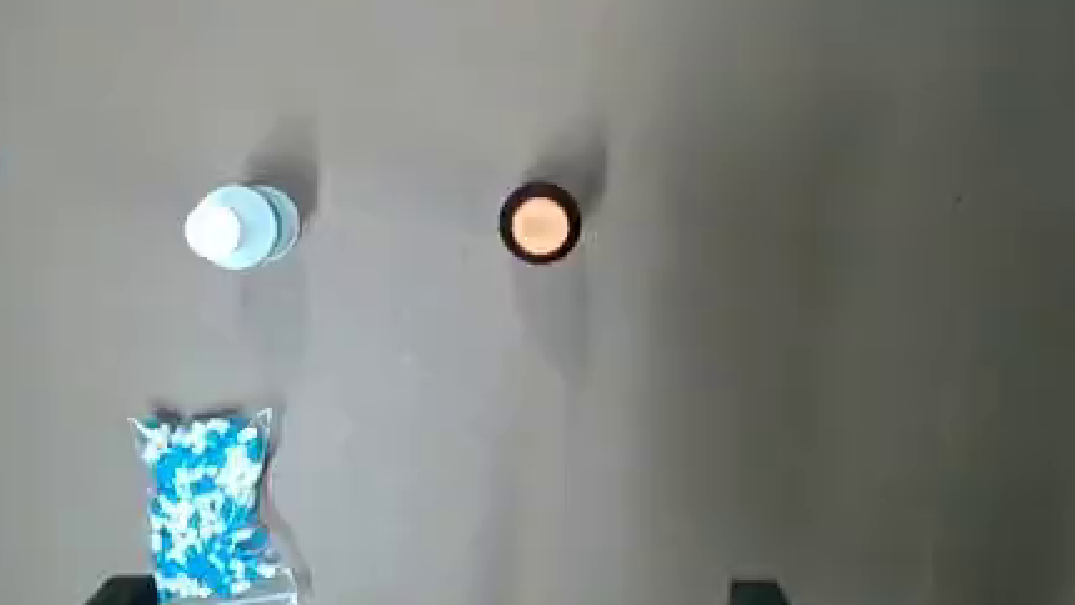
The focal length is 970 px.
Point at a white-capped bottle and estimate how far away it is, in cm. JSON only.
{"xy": [241, 223], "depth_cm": 51.0}
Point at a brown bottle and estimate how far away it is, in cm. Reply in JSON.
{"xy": [538, 223], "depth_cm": 49.7}
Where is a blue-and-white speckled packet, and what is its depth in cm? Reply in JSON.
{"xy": [213, 506], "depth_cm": 60.6}
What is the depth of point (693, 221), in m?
0.588
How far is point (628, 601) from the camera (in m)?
0.608
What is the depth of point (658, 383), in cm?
59.7
